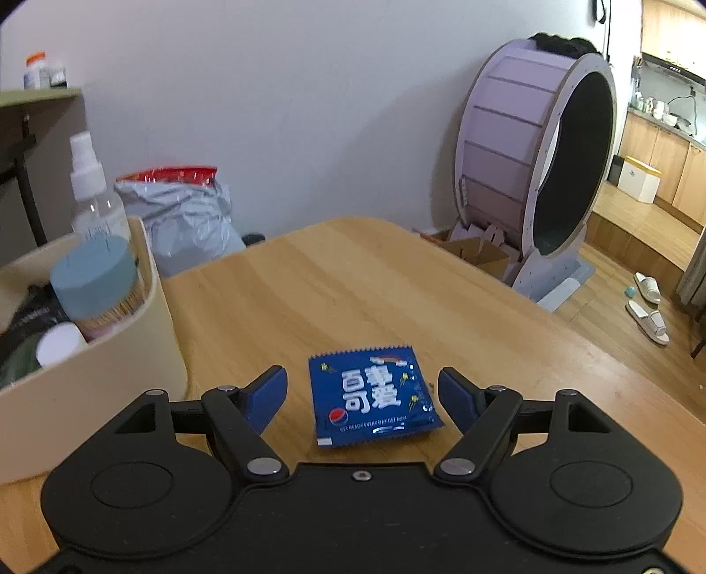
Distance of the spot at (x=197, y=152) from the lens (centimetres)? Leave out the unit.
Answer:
62.0
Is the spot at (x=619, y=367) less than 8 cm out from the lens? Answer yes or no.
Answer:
no
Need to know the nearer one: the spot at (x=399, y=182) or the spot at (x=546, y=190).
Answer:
spot at (x=399, y=182)
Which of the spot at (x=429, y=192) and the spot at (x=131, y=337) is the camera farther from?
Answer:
spot at (x=429, y=192)
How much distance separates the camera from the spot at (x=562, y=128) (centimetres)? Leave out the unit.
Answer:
113.6
